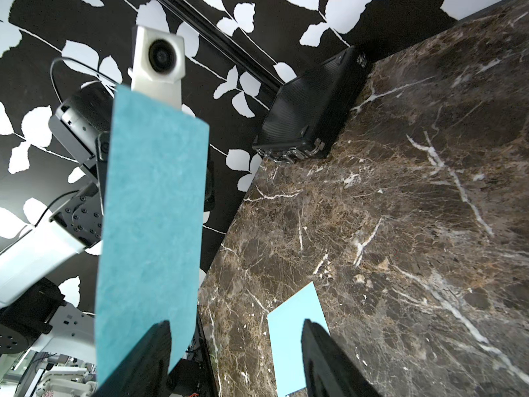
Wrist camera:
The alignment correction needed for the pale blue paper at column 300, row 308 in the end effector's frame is 10.8 centimetres right and 21.4 centimetres down.
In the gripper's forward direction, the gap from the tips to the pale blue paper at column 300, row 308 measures 19.1 centimetres.
